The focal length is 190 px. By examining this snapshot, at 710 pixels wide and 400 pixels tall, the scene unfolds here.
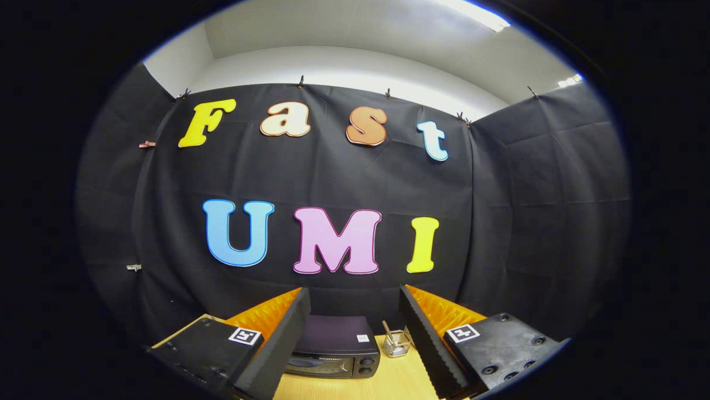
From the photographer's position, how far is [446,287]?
0.782 meters

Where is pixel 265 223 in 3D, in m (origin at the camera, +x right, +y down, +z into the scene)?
(-0.345, 0.102, 0.666)

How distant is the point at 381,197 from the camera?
0.774 metres

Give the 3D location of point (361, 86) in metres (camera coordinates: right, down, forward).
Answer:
(0.033, -0.728, 0.869)

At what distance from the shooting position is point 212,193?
623mm

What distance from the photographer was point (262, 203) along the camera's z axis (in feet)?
2.204

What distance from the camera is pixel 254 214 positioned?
660mm

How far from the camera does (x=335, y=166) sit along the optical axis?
2.448 ft

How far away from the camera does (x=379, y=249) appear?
0.744m

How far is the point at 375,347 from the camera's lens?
343 millimetres

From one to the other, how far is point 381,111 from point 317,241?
0.752 m

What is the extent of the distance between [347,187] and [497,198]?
741 millimetres

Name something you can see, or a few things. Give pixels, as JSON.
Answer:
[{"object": "wooden table", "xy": [386, 391]}, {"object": "small wire basket", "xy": [396, 343]}, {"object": "dark toaster oven", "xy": [335, 349]}]

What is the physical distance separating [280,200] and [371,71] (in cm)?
131.4

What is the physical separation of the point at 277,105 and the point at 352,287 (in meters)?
0.982
